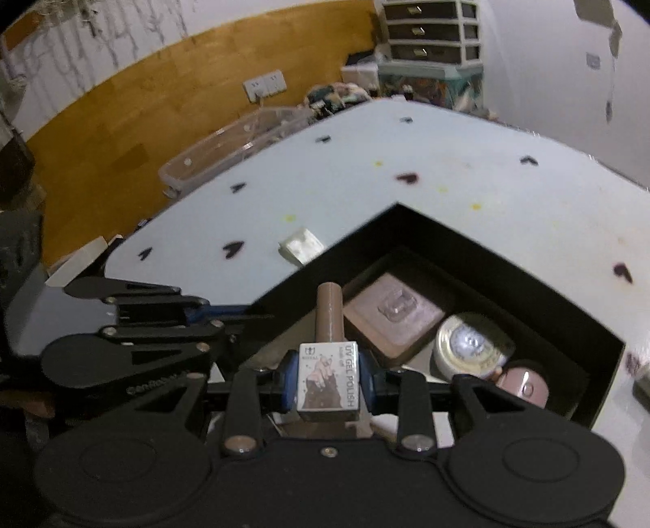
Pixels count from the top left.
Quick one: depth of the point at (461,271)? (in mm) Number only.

210

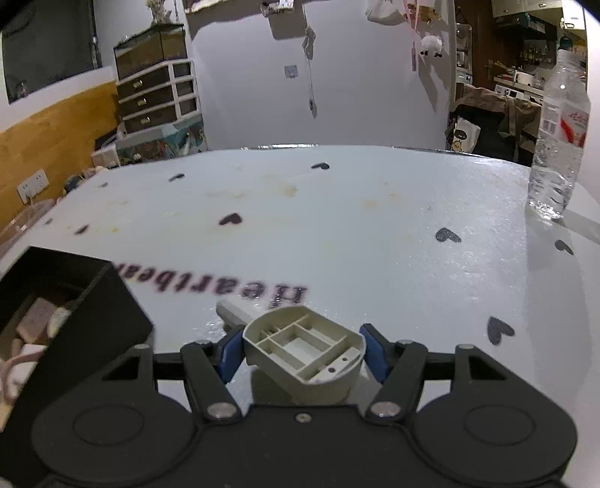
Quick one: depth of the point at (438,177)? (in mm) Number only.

348

